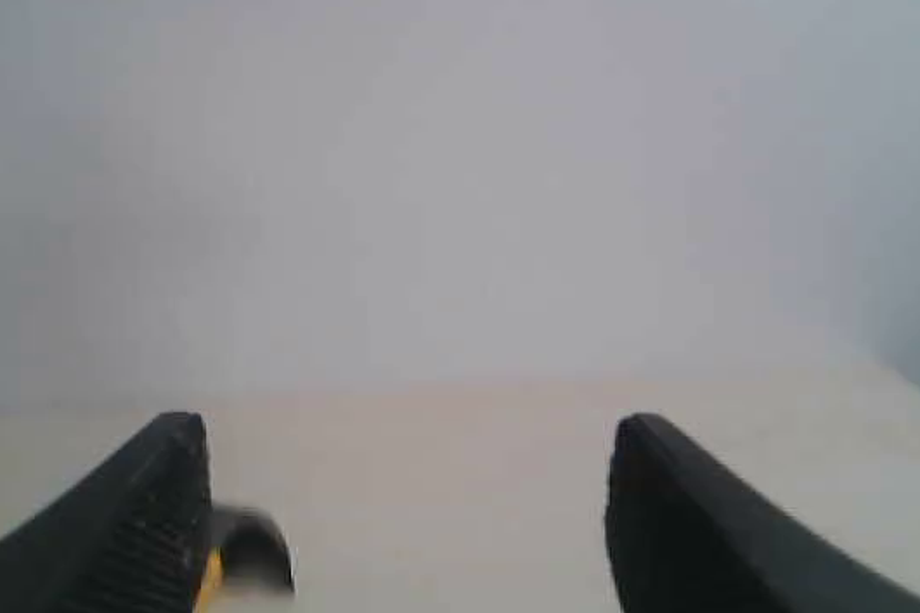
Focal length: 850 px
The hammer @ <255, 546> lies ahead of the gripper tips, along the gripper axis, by 0.306 meters.
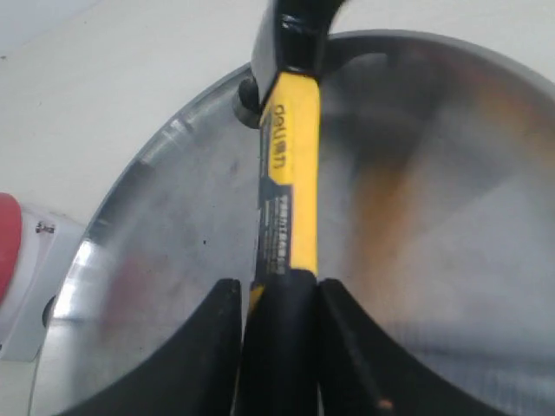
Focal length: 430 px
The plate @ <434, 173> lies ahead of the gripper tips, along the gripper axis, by 0.045 meters.
